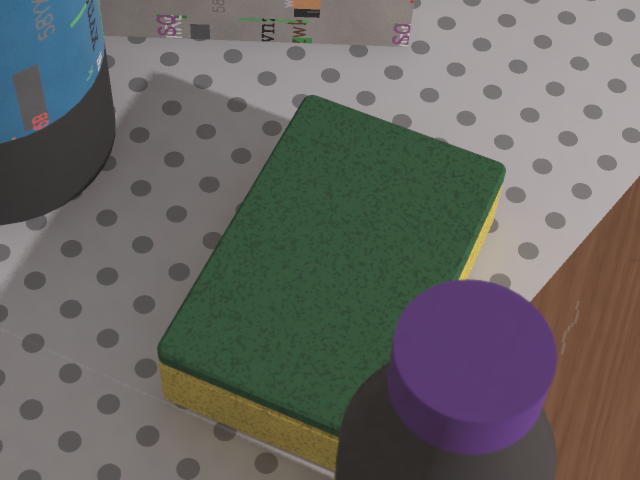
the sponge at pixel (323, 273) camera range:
37.5cm
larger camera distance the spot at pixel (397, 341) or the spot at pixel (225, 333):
the spot at pixel (225, 333)
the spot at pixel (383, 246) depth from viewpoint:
38.1cm
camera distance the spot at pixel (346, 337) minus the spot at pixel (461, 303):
11.8cm
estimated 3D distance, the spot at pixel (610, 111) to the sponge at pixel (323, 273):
13.5cm
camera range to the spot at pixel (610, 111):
45.0cm
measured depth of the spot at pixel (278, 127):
44.1cm
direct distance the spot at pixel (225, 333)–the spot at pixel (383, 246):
5.4cm
